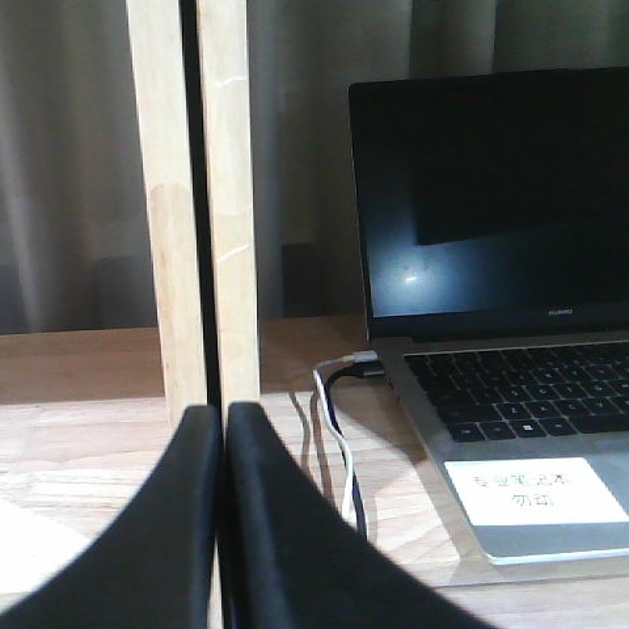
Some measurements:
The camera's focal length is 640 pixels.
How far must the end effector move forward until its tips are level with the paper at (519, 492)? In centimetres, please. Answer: 18.4 cm more.
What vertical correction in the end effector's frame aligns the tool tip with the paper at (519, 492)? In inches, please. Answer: The gripper should go 6.4 in down.
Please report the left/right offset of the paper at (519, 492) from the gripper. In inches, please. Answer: About 6.6 in right.
